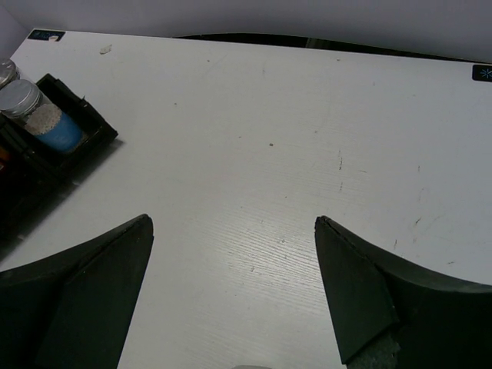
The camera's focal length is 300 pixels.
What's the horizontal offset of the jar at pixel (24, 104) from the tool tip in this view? Left by 30.4 cm
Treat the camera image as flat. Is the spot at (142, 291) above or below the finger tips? Below
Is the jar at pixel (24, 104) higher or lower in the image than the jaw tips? Higher
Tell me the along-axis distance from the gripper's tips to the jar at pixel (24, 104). About 27.0 cm
